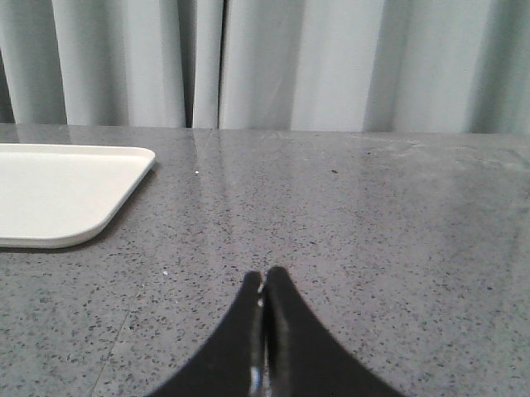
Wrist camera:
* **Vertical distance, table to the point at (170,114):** 20 millimeters
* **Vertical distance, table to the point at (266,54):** 114 millimeters
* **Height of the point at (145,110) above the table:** 23 millimeters
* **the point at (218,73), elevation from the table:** 85 millimeters
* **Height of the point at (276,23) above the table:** 157 millimeters
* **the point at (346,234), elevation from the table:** 0 millimeters
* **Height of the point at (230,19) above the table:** 161 millimeters
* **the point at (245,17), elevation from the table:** 165 millimeters
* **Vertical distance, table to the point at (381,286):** 0 millimeters
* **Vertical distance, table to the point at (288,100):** 44 millimeters
